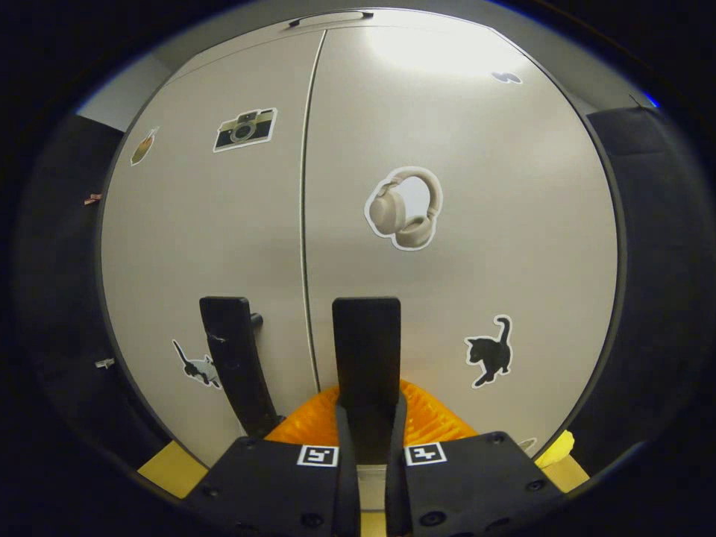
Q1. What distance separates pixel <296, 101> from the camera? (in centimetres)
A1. 13.3 centimetres

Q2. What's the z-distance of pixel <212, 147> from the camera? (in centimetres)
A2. 13.7 centimetres

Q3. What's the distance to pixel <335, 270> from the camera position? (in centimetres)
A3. 13.6 centimetres

